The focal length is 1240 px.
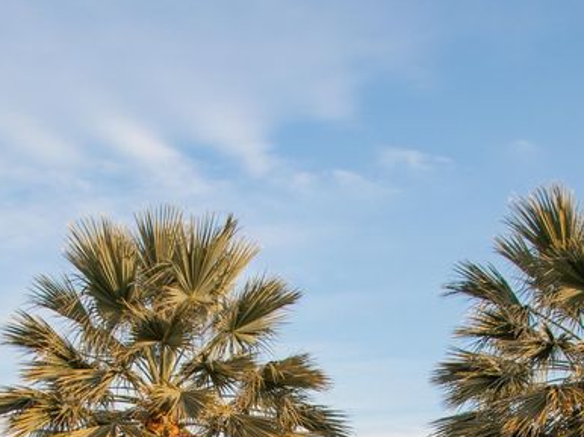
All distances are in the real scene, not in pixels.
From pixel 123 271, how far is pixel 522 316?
609 centimetres

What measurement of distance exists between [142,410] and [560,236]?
682 cm

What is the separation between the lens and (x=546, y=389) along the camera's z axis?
17.6 m

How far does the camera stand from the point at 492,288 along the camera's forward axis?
63.0ft

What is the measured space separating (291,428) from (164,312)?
8.66 feet

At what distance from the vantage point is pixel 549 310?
1862 cm

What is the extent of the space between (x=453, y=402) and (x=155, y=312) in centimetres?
471

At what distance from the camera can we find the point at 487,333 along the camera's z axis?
62.7ft

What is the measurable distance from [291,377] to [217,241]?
7.90ft

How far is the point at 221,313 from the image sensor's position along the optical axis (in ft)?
63.5

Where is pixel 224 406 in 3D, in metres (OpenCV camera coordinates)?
(-1.01, 2.82, 18.70)

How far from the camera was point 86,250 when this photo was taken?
19206 millimetres

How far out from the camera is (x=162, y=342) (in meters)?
18.9

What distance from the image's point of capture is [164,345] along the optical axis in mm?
18923

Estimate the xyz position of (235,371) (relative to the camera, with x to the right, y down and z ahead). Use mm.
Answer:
(-867, 2333, 18993)

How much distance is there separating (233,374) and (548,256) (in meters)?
5.07

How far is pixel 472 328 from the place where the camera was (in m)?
19.2

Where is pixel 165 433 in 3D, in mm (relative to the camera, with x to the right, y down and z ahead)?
(-1893, 3217, 18634)
